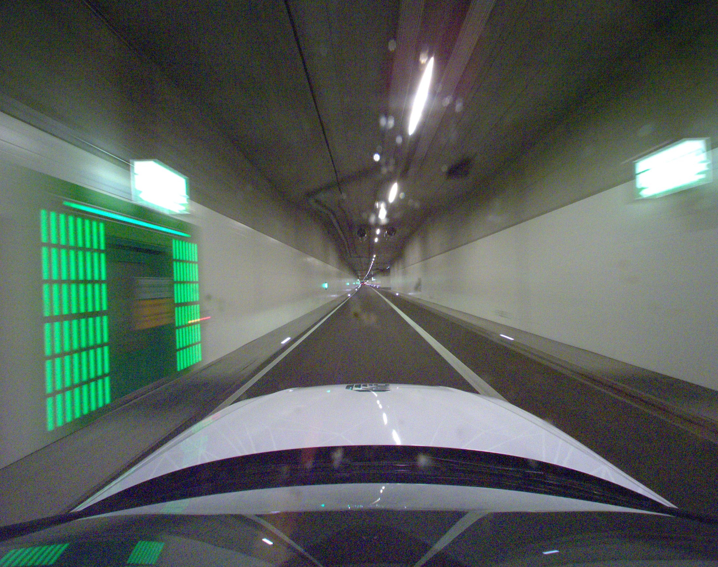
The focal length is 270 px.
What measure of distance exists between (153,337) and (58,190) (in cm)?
245

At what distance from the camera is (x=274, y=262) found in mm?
9016

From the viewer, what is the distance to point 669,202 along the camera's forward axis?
3818mm

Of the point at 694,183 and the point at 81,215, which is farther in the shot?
the point at 694,183

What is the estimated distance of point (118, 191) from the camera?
11.2 feet

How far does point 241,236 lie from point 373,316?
6.69 metres

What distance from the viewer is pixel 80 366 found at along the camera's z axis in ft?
9.33

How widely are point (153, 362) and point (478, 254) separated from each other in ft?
33.8

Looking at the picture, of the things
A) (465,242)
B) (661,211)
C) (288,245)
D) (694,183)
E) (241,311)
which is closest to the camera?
(694,183)

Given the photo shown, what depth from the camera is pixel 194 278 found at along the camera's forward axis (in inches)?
190

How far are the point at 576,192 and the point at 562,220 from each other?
64 centimetres

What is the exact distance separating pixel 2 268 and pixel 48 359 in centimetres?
89

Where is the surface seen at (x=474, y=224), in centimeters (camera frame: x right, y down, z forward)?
(441, -227, 1070)

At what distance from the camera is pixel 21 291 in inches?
95.6

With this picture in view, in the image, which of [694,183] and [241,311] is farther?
[241,311]

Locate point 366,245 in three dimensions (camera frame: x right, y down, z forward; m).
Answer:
(0.24, -4.11, 30.57)

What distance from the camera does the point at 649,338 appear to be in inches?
167

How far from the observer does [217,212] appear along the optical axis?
5721 millimetres

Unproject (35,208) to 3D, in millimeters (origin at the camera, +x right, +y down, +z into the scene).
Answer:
(-3101, -683, 2537)

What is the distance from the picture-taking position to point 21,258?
95.8 inches

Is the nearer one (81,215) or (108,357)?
(81,215)

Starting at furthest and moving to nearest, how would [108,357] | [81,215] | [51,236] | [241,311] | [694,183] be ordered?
1. [241,311]
2. [694,183]
3. [108,357]
4. [81,215]
5. [51,236]

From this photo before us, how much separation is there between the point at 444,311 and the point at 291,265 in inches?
286
